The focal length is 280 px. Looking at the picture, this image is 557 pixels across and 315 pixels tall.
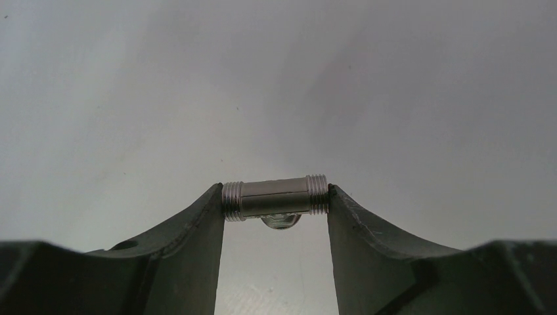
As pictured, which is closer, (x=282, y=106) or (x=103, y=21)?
(x=282, y=106)

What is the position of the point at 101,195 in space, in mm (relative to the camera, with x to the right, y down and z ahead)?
(-158, 32, 247)

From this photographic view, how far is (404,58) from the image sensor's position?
210mm

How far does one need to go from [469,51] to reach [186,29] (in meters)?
0.23

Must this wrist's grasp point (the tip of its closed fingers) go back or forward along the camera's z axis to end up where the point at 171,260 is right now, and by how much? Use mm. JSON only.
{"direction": "back", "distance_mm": 78}

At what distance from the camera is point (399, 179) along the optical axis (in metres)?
0.20

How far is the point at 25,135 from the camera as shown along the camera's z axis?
0.27m

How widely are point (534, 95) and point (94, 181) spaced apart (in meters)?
0.35

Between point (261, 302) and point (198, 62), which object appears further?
point (198, 62)

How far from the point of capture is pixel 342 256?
0.11 meters

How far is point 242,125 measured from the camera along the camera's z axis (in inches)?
9.00

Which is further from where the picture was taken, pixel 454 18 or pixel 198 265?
pixel 454 18

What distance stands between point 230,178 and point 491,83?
0.20 meters

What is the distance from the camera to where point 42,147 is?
26.3 centimetres

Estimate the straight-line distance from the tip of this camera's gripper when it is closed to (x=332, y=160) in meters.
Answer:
0.08

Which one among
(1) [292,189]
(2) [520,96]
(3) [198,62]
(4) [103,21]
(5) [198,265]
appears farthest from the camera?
(4) [103,21]

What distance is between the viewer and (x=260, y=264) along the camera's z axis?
21.7cm

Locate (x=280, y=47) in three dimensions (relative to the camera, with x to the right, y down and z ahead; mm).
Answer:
(1, -90, 229)

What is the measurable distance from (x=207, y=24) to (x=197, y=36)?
0.043 feet

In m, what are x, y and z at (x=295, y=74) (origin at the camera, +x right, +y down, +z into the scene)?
(0.012, -0.067, 0.224)

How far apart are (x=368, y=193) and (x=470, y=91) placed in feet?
0.34

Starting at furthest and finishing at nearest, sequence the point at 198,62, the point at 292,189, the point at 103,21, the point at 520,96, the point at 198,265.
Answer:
the point at 103,21 → the point at 198,62 → the point at 520,96 → the point at 292,189 → the point at 198,265

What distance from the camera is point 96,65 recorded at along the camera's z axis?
259 mm

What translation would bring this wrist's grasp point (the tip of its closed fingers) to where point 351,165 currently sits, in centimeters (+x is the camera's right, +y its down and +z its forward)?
(5.5, -1.3, 6.2)

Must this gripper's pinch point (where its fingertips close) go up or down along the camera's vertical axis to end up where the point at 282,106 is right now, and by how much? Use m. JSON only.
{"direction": "up", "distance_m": 0.059}

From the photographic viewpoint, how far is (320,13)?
0.23 m

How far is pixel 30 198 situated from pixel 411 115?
34.1 centimetres
